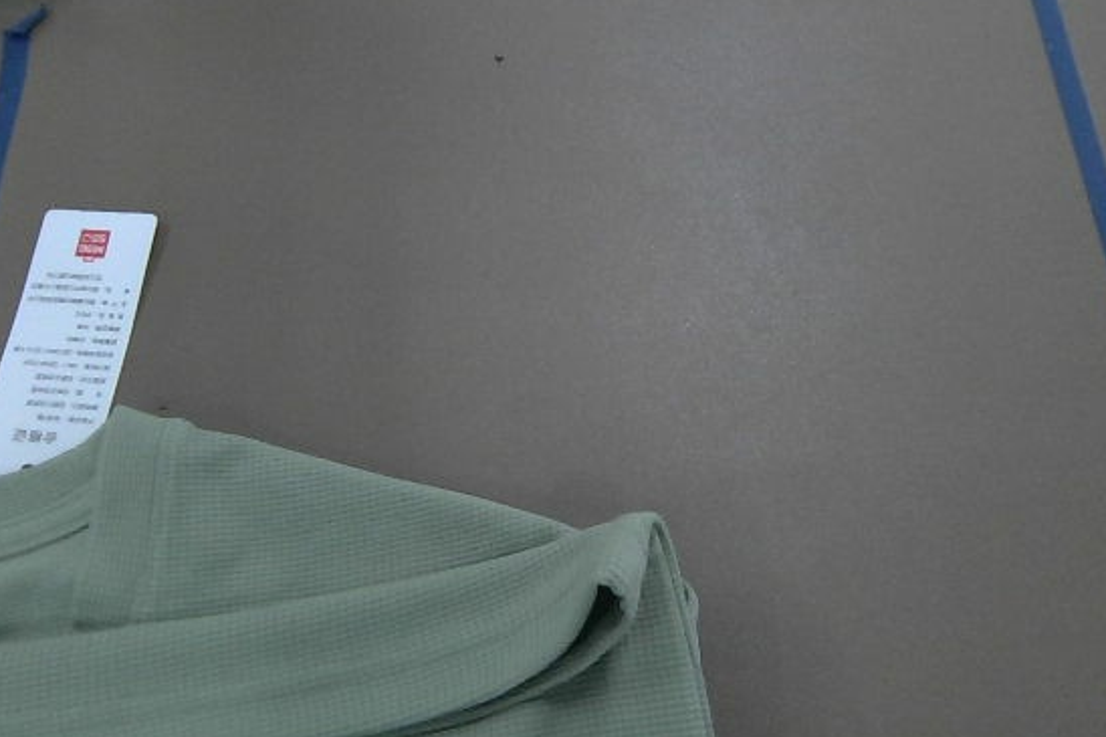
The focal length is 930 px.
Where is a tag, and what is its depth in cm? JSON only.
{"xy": [57, 342], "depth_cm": 31.1}
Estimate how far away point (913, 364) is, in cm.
30.8
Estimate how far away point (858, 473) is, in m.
0.29
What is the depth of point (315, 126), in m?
0.34
